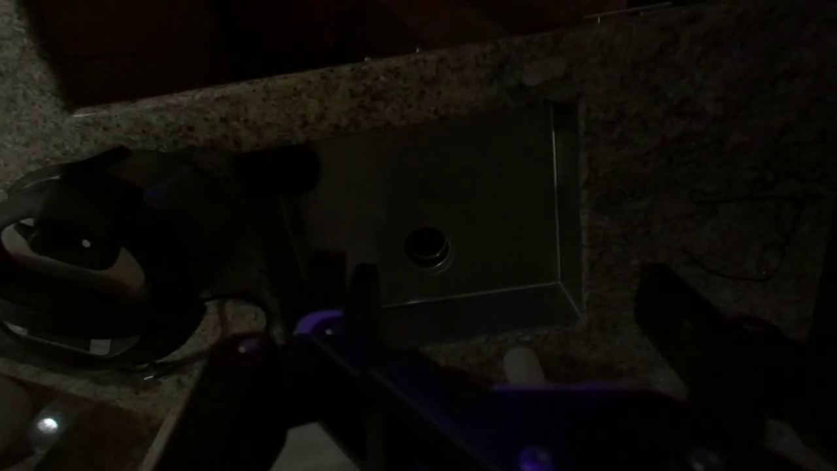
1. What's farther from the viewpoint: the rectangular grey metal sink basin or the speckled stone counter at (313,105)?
Looks like the rectangular grey metal sink basin.
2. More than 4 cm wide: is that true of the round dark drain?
yes
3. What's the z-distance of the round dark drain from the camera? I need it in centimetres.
The round dark drain sits about 95.4 cm away.
